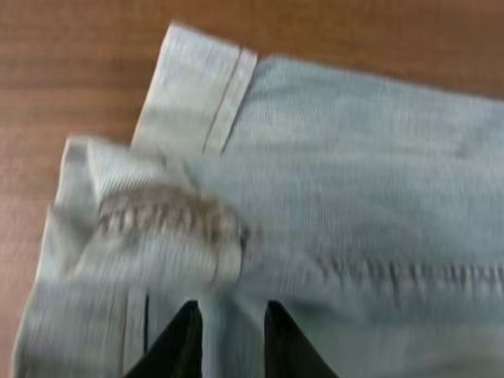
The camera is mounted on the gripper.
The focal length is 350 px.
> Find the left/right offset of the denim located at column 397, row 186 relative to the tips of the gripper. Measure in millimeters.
Close to 72 mm to the right.
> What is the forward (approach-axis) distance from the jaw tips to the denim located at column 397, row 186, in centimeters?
Approximately 6.9 cm.
